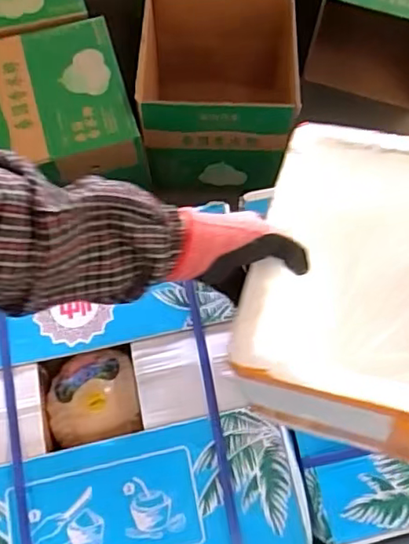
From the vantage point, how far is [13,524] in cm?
70.4

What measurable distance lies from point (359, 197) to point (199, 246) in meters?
0.19

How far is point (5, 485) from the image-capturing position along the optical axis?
0.71 metres

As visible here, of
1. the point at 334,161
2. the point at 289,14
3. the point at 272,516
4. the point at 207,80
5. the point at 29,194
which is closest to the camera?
the point at 29,194

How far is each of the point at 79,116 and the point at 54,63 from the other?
129 mm

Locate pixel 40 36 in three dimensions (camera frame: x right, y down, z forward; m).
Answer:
(-0.296, -0.426, 1.053)

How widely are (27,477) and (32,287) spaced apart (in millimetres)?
415

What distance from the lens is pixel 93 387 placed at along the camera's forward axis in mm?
765

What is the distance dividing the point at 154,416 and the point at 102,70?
611 mm

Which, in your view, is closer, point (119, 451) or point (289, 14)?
point (119, 451)

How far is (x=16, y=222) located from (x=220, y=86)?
1.05 m

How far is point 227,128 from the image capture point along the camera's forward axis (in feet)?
3.37

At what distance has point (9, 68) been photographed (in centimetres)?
103.3

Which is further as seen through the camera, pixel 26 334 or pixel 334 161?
pixel 26 334

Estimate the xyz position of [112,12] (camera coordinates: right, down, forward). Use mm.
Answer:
(-250, -705, 1571)

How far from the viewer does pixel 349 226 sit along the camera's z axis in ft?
1.89

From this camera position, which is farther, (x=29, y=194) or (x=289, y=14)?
(x=289, y=14)

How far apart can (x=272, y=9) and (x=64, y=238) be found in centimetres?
90.3

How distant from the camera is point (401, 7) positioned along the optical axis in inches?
42.60

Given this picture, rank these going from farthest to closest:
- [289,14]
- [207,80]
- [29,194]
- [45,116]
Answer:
[207,80] > [289,14] > [45,116] > [29,194]

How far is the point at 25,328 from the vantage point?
2.504ft

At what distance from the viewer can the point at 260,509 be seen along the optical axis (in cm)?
69.7

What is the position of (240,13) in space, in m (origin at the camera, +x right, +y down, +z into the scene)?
(0.070, -0.506, 1.122)
